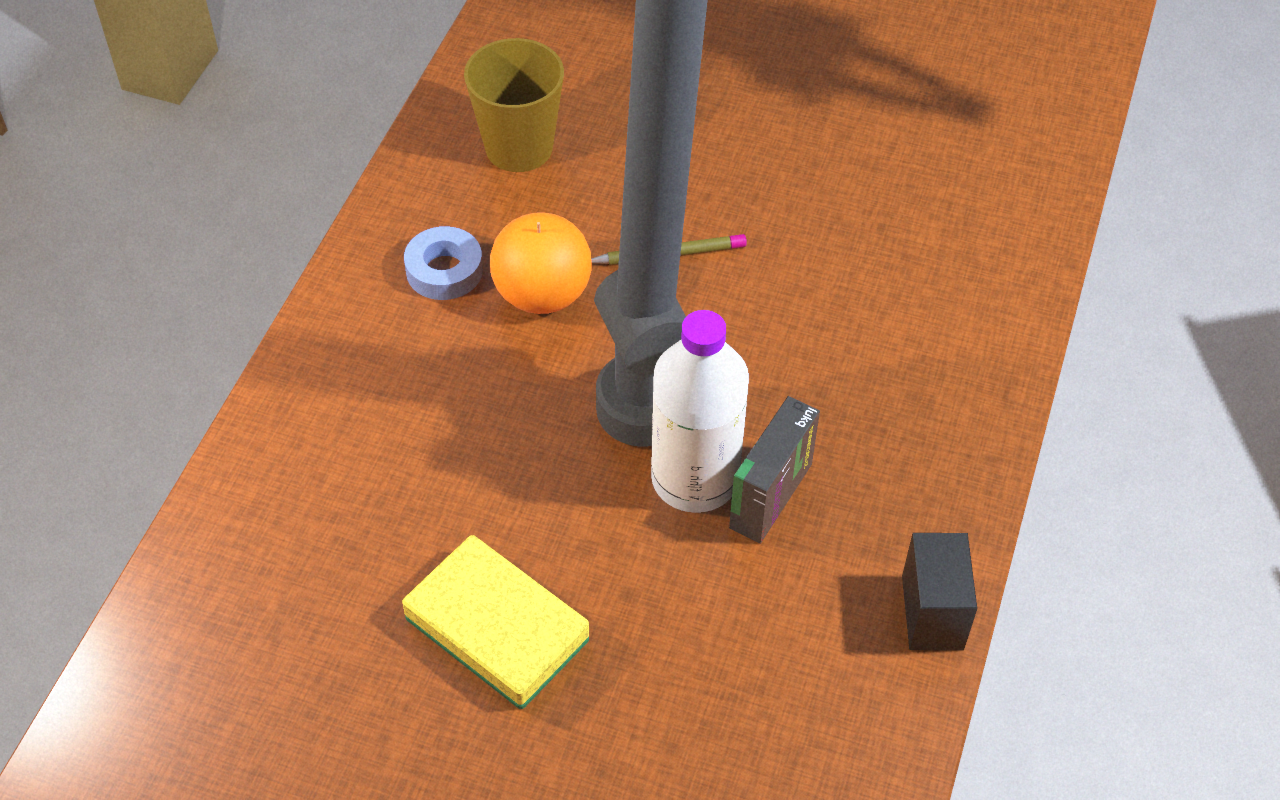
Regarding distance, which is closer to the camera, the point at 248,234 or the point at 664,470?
the point at 664,470

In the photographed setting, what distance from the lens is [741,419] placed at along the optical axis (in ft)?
4.136

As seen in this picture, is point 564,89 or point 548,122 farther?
point 564,89

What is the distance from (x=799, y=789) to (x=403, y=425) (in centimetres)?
41.8

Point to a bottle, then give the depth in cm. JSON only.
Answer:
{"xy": [698, 416], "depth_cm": 122.8}

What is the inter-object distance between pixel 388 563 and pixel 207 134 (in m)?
1.702

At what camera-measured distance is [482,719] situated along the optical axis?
122.6cm

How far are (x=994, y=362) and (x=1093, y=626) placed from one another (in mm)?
1007

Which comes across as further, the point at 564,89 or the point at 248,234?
the point at 248,234

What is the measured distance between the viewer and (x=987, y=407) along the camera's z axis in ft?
4.551

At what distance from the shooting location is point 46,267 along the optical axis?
2664 millimetres

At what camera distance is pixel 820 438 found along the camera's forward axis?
1.368m

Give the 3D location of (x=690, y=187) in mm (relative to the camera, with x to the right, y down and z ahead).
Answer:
(43, -183, 1523)

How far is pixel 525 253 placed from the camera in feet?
4.541

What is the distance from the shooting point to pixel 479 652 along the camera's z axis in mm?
1227

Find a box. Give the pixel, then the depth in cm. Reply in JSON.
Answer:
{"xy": [773, 469], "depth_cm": 126.4}

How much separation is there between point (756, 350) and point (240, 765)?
512 mm

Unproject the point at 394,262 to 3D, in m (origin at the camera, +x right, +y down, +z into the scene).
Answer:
(-0.204, -0.114, 1.471)

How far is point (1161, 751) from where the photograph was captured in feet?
7.253
